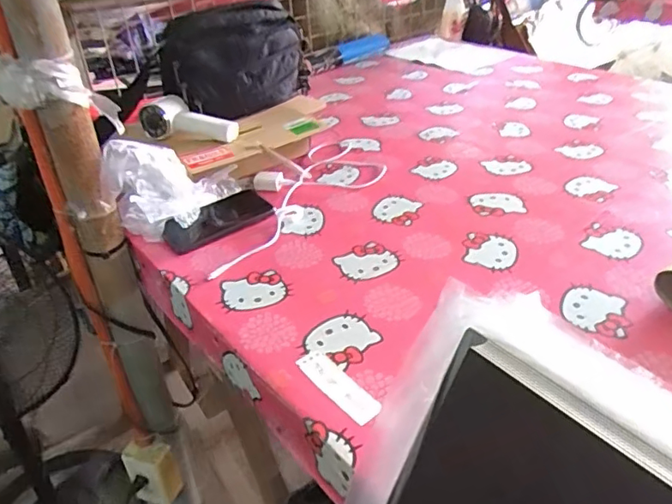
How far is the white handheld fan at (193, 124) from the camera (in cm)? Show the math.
Opposite edges: (138, 119), (238, 124)
Actual size ≈ 16.5 cm
Size in pixels = √((238 − 138)² + (124 − 119)²) = 100 px
Focal length ≈ 550 px
Depth = focal length × actual size / size in pixels = 550 × 16.5 / 100 = 90.8 cm
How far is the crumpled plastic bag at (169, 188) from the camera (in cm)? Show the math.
Opposite edges: (104, 144), (240, 190)
Actual size ≈ 20.7 cm
Size in pixels = √((240 − 104)² + (190 − 144)²) = 144 px
Depth = focal length × actual size / size in pixels = 550 × 20.7 / 144 = 79.1 cm
